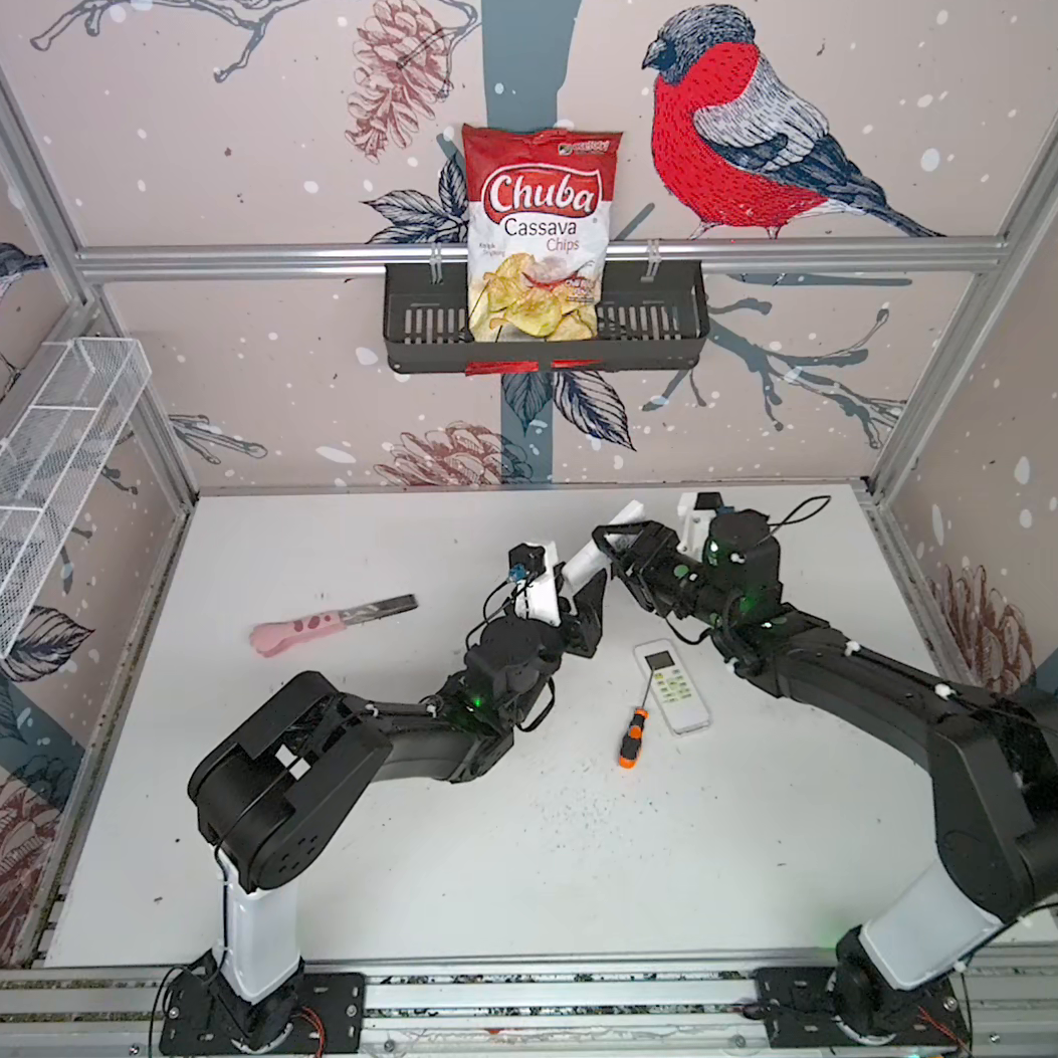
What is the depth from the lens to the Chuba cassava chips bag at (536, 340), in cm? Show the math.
Edge pixels: (471, 342), (601, 339)
Real size ≈ 16.4 cm
Apparent size = √((601 - 471)² + (342 - 339)²) = 130 px
Focal length ≈ 730 px
Distance from the camera = focal length · real size / apparent size = 730 · 16.4 / 130 = 92.1 cm
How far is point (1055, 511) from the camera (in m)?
0.887
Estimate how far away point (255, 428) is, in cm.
118.1
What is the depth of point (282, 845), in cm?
47.7
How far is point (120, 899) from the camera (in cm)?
82.2
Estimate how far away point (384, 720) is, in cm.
57.2
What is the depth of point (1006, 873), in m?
0.459
